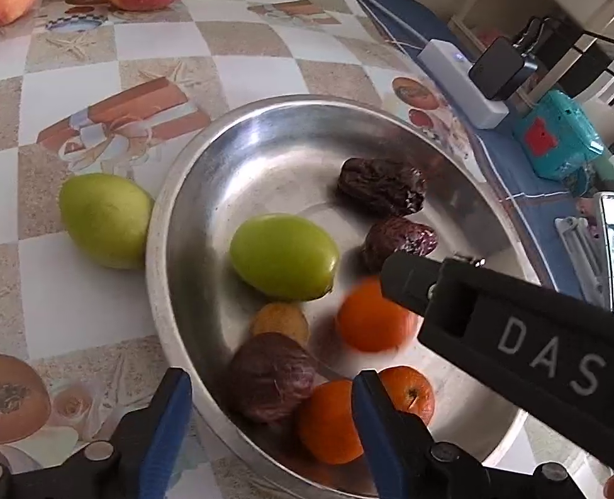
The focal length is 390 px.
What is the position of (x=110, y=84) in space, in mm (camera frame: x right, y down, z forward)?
(-119, -106, 204)

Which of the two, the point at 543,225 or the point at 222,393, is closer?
the point at 222,393

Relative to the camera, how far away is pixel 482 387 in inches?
8.19

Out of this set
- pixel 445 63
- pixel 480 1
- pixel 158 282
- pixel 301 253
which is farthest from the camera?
pixel 480 1

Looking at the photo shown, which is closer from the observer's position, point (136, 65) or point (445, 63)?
point (136, 65)

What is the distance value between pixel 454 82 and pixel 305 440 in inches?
14.93

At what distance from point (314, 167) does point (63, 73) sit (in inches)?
6.94

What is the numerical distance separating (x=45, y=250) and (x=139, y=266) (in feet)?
0.174

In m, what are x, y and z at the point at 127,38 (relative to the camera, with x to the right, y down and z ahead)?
(-0.126, -0.157, 0.230)

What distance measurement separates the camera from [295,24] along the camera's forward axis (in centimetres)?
32.3

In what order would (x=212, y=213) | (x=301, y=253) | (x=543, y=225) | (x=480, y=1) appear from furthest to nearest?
1. (x=480, y=1)
2. (x=543, y=225)
3. (x=212, y=213)
4. (x=301, y=253)

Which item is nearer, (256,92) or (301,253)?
(301,253)

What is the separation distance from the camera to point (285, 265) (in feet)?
0.545

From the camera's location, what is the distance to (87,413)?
5.16 inches

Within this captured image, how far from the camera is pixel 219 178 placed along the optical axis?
192 millimetres

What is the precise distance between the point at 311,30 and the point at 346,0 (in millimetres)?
123

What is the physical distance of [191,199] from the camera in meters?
0.170

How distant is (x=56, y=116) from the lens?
182 mm

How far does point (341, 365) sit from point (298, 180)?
0.359 ft

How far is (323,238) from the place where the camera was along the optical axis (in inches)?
6.80

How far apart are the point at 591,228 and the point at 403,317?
13.31 inches

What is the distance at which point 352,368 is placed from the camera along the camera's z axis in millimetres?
189

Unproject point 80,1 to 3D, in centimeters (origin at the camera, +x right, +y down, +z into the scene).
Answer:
(-19.1, -22.6, 24.8)
